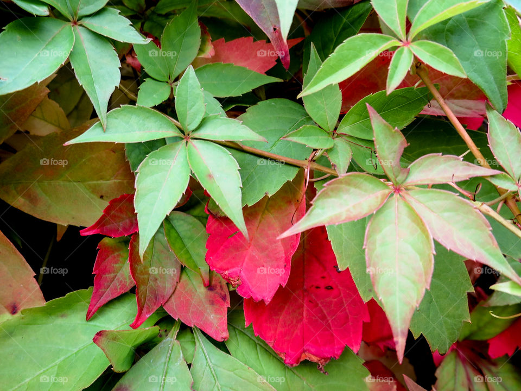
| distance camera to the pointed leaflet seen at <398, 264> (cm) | 21.9 |
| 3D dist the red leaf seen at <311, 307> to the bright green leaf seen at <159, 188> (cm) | 12.5 |
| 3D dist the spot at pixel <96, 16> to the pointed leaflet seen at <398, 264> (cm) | 19.6 |
